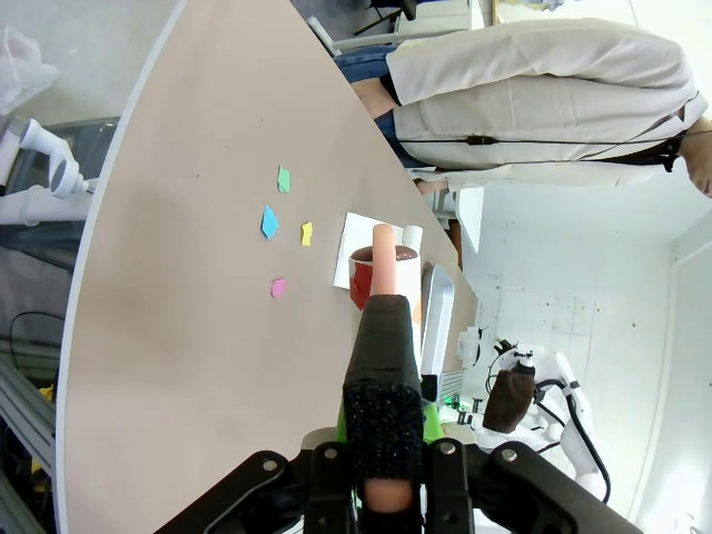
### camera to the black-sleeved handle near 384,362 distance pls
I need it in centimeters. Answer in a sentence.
Measured from the camera, the black-sleeved handle near 384,362 is 10.7 centimeters away.

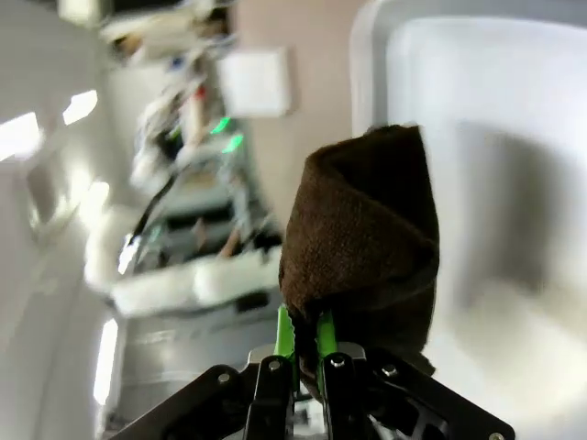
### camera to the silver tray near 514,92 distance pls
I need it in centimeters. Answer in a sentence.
Measured from the camera, the silver tray near 514,92 is 13.9 centimeters away.

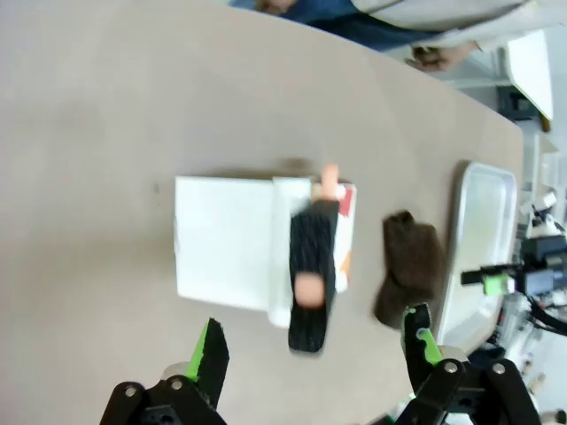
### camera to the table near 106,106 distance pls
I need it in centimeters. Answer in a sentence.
Measured from the camera, the table near 106,106 is 21.1 centimeters away.

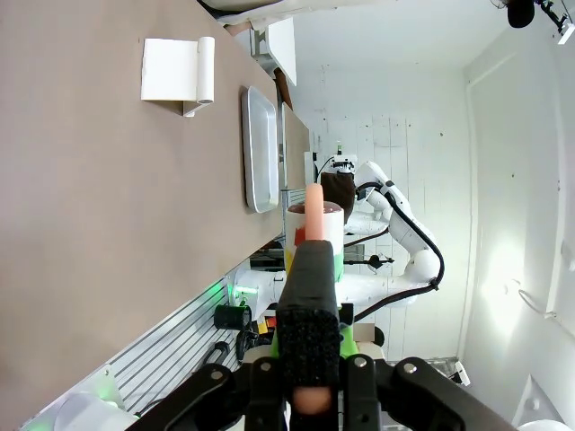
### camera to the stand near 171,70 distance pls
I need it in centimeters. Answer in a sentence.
Measured from the camera, the stand near 171,70 is 43.5 centimeters away.

